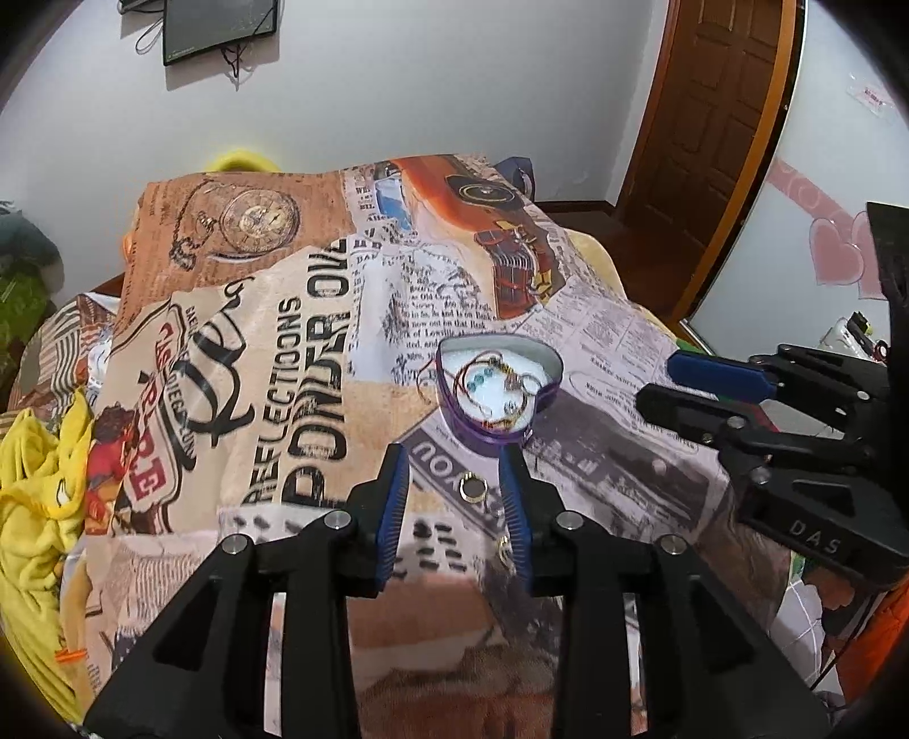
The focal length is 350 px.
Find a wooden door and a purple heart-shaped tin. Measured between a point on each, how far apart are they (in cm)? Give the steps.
Wooden door: at (709, 125), depth ≈ 108.2 cm
Purple heart-shaped tin: at (499, 430), depth ≈ 23.3 cm
Offset across the image ≈ 177.1 cm
Depth offset = 108.2 - 23.3 = 84.9 cm
Distance = sqrt(offset across the image^2 + depth offset^2) = sqrt(177.1^2 + 84.9^2) = 196.4 cm
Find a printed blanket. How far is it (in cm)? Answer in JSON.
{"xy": [272, 352], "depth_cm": 27.5}
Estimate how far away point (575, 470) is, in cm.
23.3
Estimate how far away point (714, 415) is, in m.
0.104
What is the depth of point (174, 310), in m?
0.322
